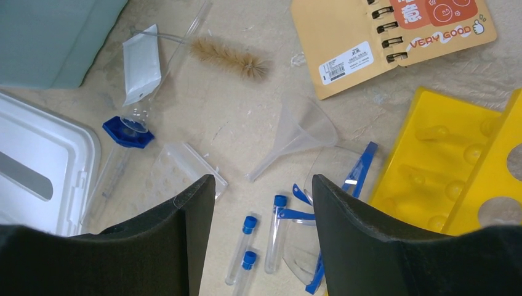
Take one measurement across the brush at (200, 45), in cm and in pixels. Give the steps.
True size ≈ 2.6 cm
Opposite edges: (196, 57), (205, 36)
Apparent size = √((205 − 196)² + (57 − 36)²) = 23 px
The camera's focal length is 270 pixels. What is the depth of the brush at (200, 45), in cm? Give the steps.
Distance = focal length × true size / apparent size = 270 × 2.6 / 23 = 30.5 cm
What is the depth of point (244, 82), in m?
0.29
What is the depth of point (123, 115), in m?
0.35
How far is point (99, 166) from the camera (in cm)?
37.8
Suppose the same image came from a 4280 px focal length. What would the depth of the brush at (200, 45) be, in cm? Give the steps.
Distance = focal length × true size / apparent size = 4280 × 2.6 / 23 = 483.8 cm
